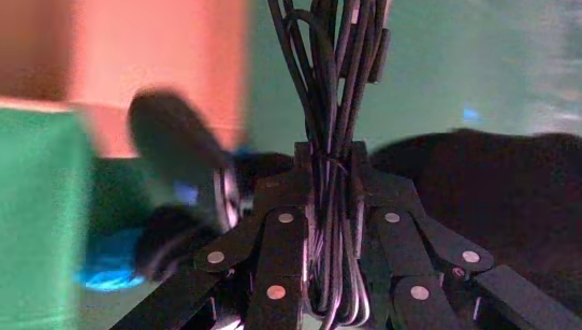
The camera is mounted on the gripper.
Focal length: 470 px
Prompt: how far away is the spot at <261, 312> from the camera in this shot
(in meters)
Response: ~0.084 m

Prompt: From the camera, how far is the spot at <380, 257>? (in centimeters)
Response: ~10.2 cm

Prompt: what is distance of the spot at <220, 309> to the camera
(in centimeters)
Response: ~9.8 cm

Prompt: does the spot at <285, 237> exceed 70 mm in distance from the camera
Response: yep

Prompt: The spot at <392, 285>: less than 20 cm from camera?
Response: yep

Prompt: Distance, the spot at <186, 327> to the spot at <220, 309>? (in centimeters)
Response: ~1.0 cm

